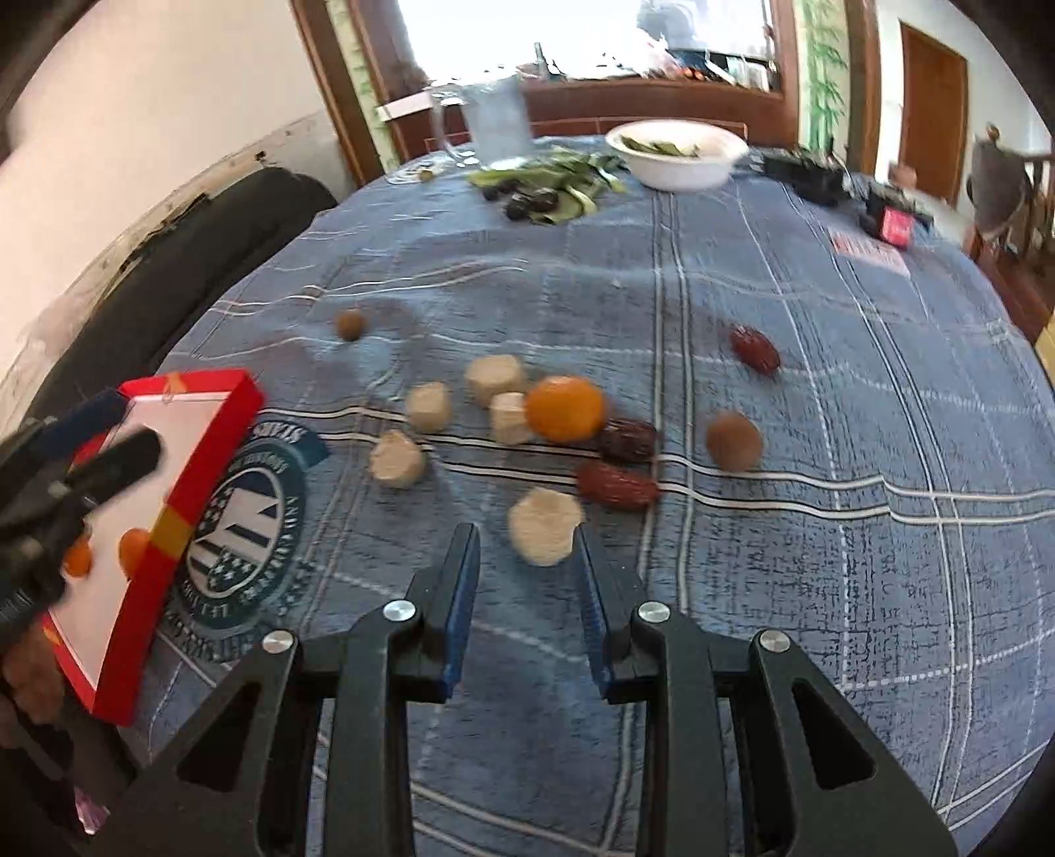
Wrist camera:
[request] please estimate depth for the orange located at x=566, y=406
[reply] 0.16 metres
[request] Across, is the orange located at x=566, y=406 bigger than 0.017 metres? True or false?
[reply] true
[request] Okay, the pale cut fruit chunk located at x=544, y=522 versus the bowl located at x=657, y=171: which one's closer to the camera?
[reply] the pale cut fruit chunk
